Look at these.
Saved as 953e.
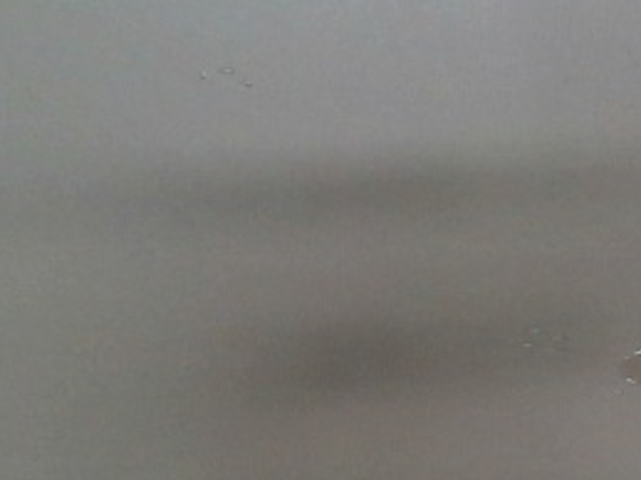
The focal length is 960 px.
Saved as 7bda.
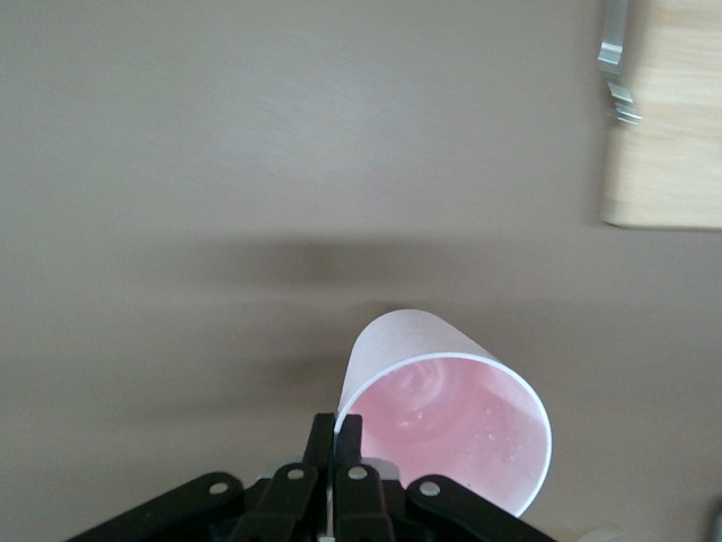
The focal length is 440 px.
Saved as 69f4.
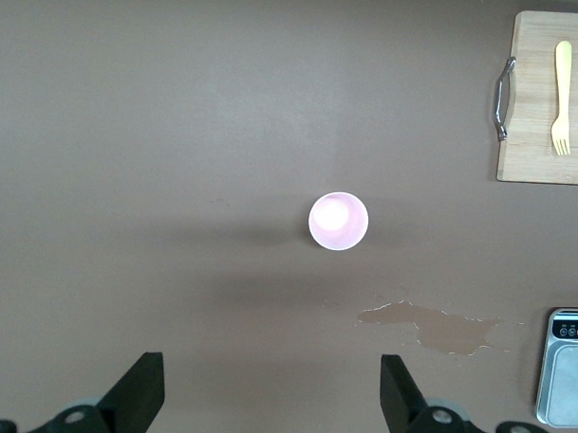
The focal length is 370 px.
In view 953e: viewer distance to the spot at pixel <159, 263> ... 21.8 inches
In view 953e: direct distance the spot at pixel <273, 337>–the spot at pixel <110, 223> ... 4.3 inches
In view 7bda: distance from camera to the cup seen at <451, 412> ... 8.4 inches
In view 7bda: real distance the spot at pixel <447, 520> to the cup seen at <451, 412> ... 4.7 inches
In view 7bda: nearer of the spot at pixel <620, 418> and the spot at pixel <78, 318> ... The spot at pixel <78, 318>
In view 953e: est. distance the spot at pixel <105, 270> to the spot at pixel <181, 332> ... 2.1 inches
